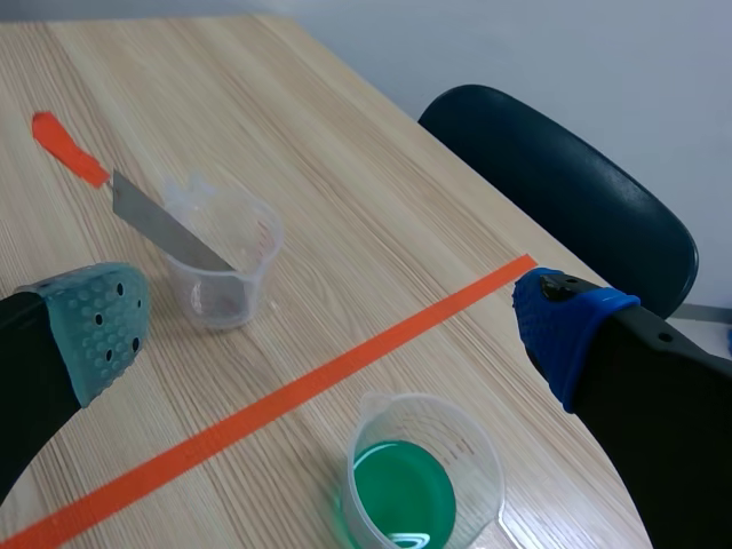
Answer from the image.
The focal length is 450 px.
The spot at pixel x=310, y=311 sits 41.0 cm from the camera.
Of the pair the spot at pixel x=384, y=137 and the spot at pixel x=92, y=363, the one farther out is the spot at pixel x=384, y=137.
Of the spot at pixel x=294, y=389 and the spot at pixel x=23, y=32, the one nearer the lens is the spot at pixel x=294, y=389.
Measured from the camera, the spot at pixel x=659, y=238 is 52.8 cm away.
The spot at pixel x=693, y=89 appears at a camera distance of 96.2 cm.
